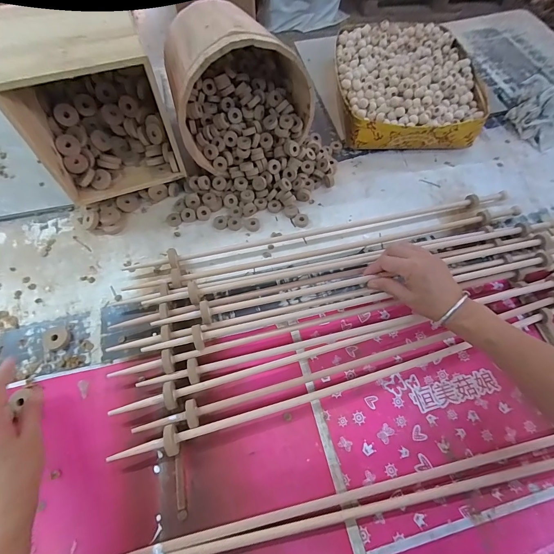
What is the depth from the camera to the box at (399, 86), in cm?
67.3
